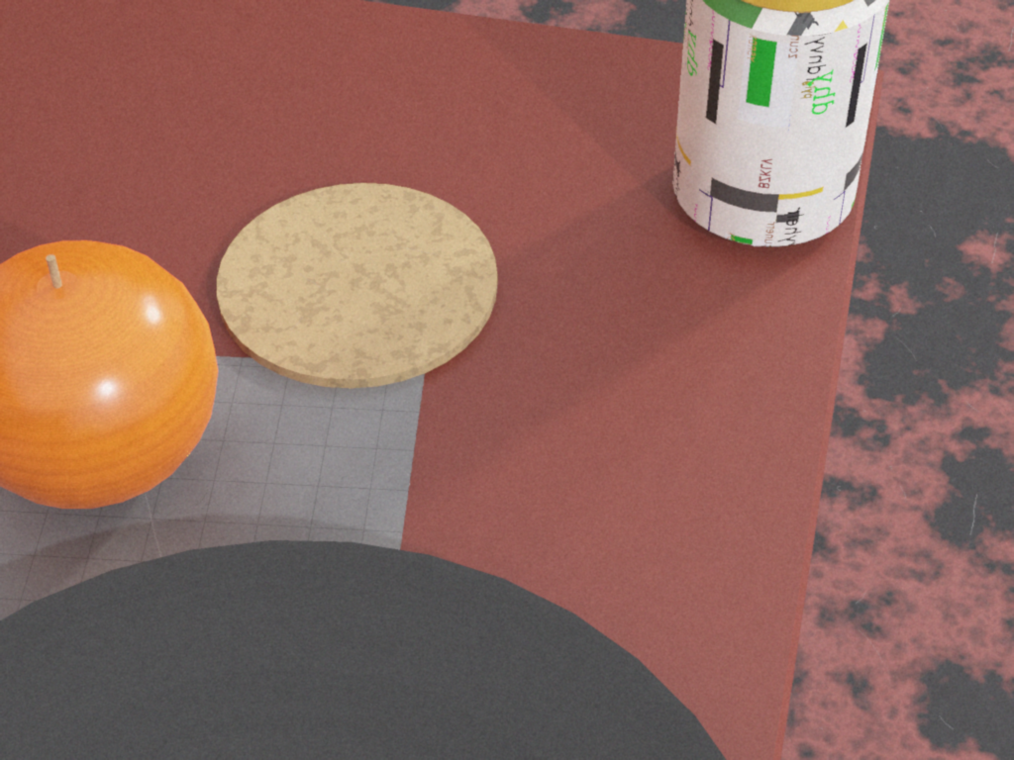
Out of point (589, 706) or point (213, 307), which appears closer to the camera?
point (589, 706)

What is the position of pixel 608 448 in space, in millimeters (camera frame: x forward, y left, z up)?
(565, -30, -21)

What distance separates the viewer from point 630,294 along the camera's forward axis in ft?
1.999

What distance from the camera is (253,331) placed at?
59.3 cm

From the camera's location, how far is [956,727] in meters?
1.286

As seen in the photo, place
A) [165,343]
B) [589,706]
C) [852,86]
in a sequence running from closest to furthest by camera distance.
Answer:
[589,706] → [165,343] → [852,86]

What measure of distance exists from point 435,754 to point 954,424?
41.48 inches

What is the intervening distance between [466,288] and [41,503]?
15.4 centimetres

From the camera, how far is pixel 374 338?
590mm

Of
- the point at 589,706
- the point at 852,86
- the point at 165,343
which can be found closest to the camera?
the point at 589,706

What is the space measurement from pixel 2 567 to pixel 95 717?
68 millimetres

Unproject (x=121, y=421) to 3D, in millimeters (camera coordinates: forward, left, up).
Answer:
(506, 104, -11)

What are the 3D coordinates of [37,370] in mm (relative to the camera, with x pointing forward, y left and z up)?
(500, 125, 2)

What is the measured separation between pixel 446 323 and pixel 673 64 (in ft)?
0.519

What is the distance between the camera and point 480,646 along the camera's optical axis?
496 millimetres

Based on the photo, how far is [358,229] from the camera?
2.048 ft

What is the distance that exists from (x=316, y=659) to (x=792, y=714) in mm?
845

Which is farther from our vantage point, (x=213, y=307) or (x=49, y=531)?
(x=213, y=307)

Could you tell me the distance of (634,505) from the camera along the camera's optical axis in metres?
0.550

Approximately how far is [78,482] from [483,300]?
15.0 centimetres

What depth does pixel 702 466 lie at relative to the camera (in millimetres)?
560

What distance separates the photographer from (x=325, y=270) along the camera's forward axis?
2.004 ft
